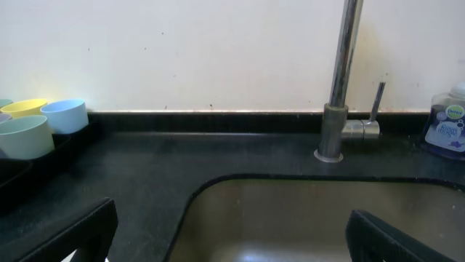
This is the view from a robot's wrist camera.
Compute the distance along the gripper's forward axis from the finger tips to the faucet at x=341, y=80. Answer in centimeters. ~26.7 cm
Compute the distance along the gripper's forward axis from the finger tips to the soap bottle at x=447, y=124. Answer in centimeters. ~25.8 cm
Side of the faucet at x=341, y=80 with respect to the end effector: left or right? right
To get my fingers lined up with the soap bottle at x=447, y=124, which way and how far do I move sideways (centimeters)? 30.9 cm to the right
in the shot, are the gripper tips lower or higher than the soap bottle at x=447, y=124 lower
